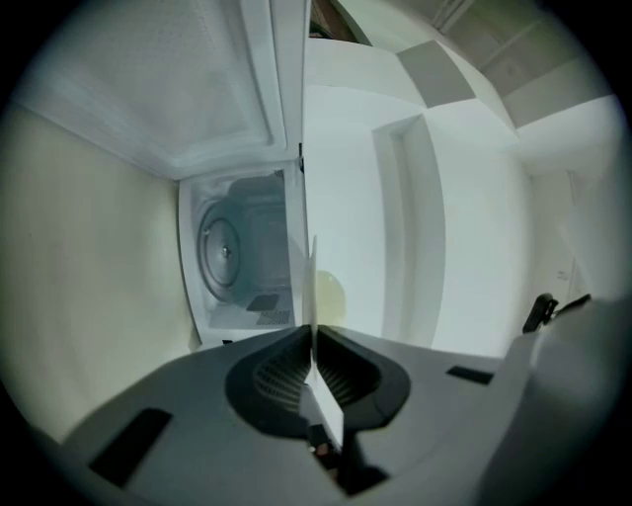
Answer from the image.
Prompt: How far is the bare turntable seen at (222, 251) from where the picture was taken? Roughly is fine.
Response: Somewhere near 327 mm.

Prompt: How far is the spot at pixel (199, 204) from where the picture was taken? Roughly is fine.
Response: Close to 242 mm.

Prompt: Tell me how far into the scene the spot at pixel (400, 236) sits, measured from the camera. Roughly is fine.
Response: The spot at pixel (400, 236) sits about 559 mm away.

